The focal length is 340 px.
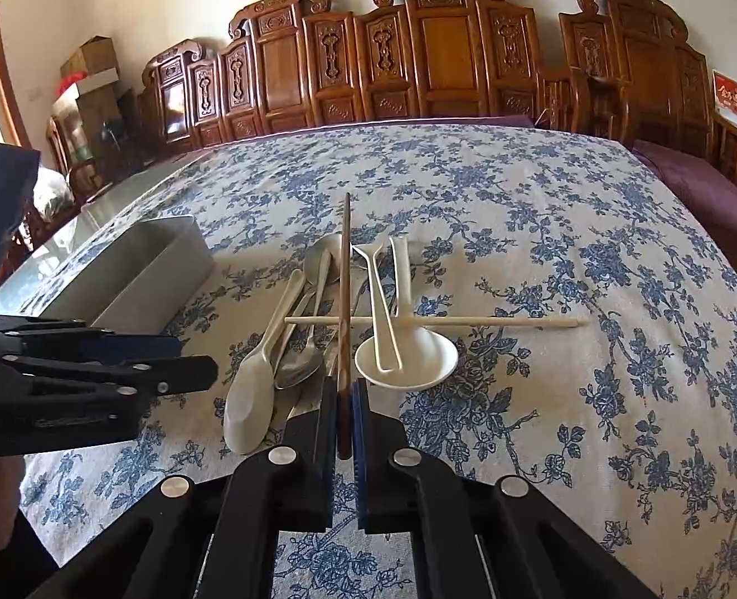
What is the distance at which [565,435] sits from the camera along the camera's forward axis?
0.148m

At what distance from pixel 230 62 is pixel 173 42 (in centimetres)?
49.1

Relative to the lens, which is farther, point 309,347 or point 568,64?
point 568,64

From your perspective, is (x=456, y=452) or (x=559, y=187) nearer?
(x=456, y=452)

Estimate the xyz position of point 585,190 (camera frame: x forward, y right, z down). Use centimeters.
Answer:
(34.8, 27.0, -13.4)

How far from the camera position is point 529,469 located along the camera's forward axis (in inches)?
5.50

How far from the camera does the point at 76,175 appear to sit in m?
1.241

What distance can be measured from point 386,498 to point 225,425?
0.453 ft

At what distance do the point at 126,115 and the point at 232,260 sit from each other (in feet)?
6.977

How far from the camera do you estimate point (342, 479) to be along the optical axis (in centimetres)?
15.1

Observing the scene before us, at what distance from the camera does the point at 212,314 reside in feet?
0.861

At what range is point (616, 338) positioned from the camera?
0.186 m

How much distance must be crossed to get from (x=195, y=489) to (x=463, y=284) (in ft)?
0.730

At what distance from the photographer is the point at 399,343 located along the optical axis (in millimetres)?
189

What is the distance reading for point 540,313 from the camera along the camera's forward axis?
21.4 cm

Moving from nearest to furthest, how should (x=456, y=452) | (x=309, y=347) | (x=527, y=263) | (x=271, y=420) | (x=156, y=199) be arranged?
(x=456, y=452)
(x=271, y=420)
(x=309, y=347)
(x=527, y=263)
(x=156, y=199)

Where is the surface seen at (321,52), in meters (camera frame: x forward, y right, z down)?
(1.142, -0.174, -1.020)

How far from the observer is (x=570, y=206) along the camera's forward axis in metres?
0.320

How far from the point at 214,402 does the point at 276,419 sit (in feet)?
0.155

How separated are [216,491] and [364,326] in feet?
0.545

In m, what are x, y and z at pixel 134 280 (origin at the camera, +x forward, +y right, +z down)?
(0.222, -0.181, -0.015)

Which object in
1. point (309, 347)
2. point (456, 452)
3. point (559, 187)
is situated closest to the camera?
point (456, 452)

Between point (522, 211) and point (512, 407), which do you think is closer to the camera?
point (512, 407)
